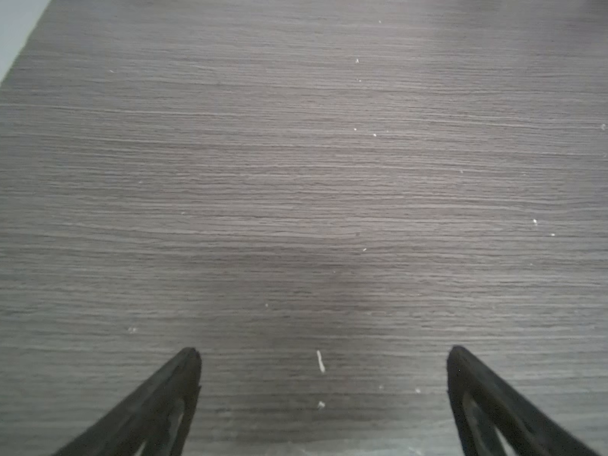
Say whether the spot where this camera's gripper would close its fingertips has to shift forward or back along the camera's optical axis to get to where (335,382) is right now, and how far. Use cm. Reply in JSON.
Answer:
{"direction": "forward", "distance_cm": 3.9}

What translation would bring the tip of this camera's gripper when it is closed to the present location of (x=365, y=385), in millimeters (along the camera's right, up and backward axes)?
(27, -29, -38)

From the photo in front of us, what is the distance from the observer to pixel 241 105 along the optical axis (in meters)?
0.201

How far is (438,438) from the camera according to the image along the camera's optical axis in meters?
0.125

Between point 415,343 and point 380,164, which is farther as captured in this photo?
point 380,164

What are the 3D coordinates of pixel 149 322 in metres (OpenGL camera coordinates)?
(-0.083, -0.048, -0.146)

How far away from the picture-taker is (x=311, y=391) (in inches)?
5.25

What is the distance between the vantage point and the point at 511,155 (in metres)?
0.181

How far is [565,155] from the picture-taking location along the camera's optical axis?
0.591 feet

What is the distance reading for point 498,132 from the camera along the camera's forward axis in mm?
188

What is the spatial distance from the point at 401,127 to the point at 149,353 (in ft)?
0.695

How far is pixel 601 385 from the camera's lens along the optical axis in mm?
130

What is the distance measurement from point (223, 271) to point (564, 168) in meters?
0.251

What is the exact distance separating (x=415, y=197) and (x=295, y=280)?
0.317 ft

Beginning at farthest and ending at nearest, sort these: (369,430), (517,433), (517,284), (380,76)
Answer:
1. (380,76)
2. (517,284)
3. (369,430)
4. (517,433)

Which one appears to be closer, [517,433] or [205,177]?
[517,433]

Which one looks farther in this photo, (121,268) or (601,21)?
(601,21)

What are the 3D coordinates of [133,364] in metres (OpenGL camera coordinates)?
(-0.087, -0.065, -0.139)

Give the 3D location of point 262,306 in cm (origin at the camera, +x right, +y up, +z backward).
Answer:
(-2.3, -4.1, -14.8)

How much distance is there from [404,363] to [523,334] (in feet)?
0.237

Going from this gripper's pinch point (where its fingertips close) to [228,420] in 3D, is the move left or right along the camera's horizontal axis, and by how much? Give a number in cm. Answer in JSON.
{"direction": "left", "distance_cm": 4.1}

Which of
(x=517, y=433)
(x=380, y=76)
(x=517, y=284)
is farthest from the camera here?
(x=380, y=76)

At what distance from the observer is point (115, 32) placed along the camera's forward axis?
23.4cm

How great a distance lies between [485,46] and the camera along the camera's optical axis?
0.732ft

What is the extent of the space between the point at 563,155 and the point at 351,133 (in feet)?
0.534

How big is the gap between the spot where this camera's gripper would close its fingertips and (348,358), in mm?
50

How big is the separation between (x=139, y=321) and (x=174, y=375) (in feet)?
0.252
